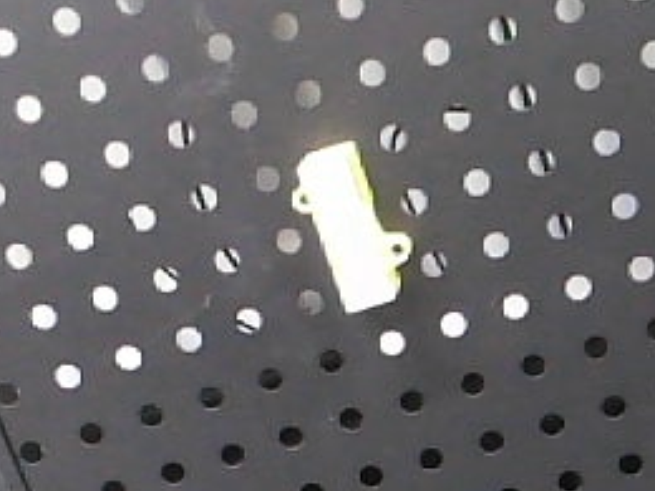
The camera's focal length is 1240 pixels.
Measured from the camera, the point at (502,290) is 29 centimeters away.
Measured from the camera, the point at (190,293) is 30 centimeters away.
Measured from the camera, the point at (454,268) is 29 centimeters away.
